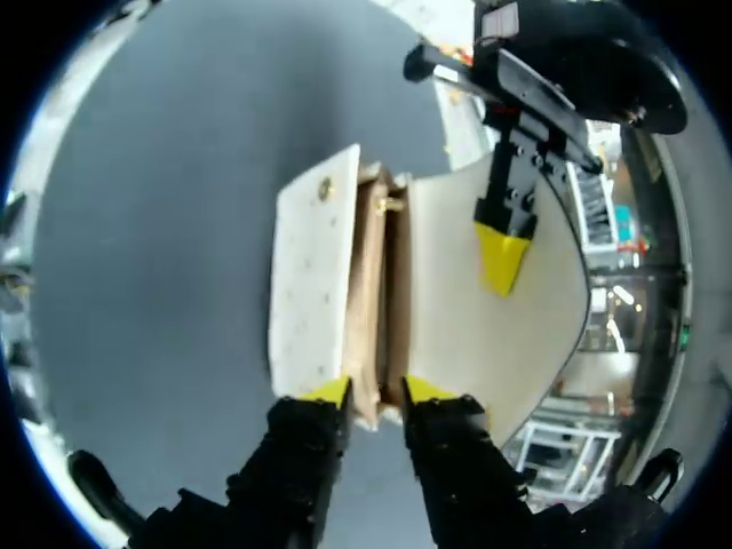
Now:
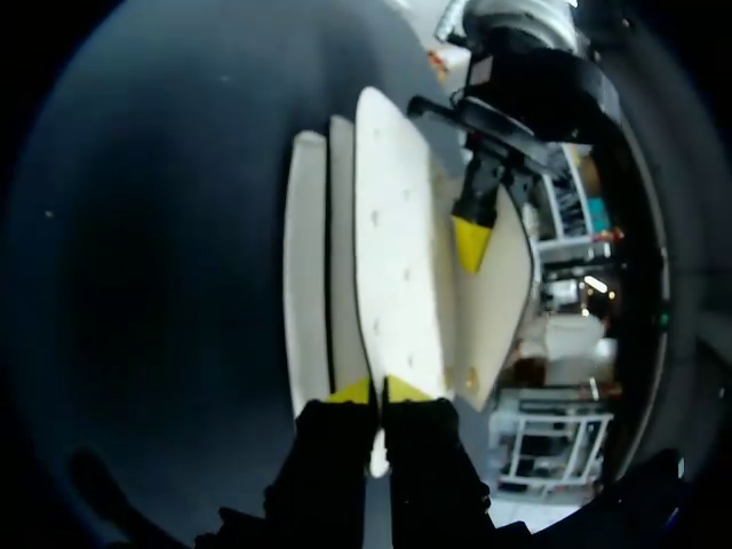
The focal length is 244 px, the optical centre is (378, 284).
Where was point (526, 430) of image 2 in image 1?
[534, 438]
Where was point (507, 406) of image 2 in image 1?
hidden
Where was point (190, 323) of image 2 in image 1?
[186, 297]
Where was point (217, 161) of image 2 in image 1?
[202, 208]
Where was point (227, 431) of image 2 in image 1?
[198, 358]
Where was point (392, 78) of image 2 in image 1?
[364, 99]
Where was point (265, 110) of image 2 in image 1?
[232, 165]
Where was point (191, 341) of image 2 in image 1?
[186, 306]
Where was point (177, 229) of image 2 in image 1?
[181, 248]
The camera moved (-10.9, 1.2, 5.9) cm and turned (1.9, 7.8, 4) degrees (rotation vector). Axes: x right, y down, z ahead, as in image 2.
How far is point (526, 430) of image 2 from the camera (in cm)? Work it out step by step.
Same point in image 1: (534, 438)
Lens distortion: too large to triangulate
Depth by eye ≈ 250.3 cm
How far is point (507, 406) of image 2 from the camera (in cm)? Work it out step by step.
Same point in image 1: hidden, so can't triangulate
Depth by eye ≈ 273.5 cm
